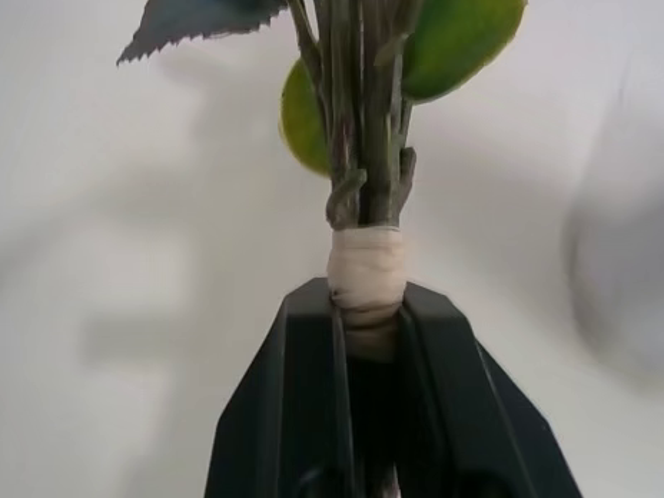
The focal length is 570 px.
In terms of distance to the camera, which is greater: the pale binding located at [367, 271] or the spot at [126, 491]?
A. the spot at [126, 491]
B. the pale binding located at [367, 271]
A.
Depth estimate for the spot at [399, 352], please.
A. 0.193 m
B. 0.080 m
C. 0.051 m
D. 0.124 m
B.
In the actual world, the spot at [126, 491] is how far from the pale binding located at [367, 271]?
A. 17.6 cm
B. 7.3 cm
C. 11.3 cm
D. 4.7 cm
C.
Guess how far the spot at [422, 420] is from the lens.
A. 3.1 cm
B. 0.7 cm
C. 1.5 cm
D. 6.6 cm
D.
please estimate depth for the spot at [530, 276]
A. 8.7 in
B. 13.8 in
A.
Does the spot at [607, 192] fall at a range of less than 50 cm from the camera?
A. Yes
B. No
A.
